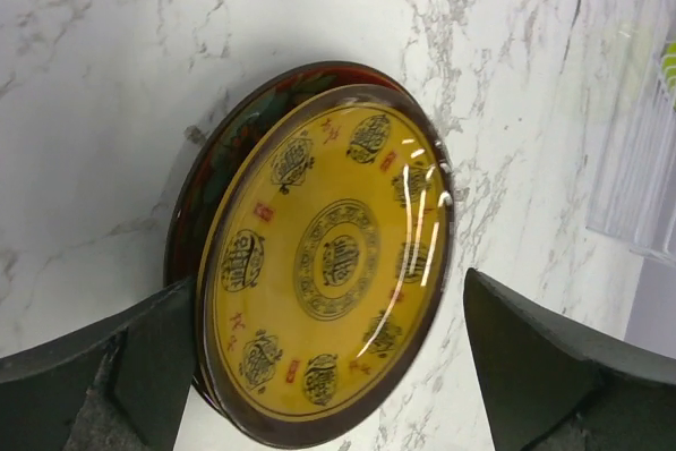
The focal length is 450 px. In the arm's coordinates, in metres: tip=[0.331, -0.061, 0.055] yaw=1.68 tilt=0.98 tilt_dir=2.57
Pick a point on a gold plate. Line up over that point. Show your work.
Gold plate: at (327, 249)
Spot straight below the gripper: (284, 268)
Error right in the image ≈ 0.024 m
Error up in the image ≈ 0.003 m
Image right, in the arm's axes = (cos(yaw), sin(yaw)) = (cos(1.68), sin(1.68)) = (-0.109, 0.994)
Image up, in the arm's axes = (-sin(yaw), cos(yaw)) = (-0.994, -0.109)
Move = error right · image right + error up · image up = 0.024 · (-0.109, 0.994) + 0.003 · (-0.994, -0.109) = (-0.006, 0.024) m
Target = tip + move = (0.331, -0.061) + (-0.006, 0.024) = (0.325, -0.037) m
Distance to move = √((-0.006)² + 0.024²) = 0.025 m
Lined up already (within 0.02 m)? 0.025 ≥ 0.02, so no
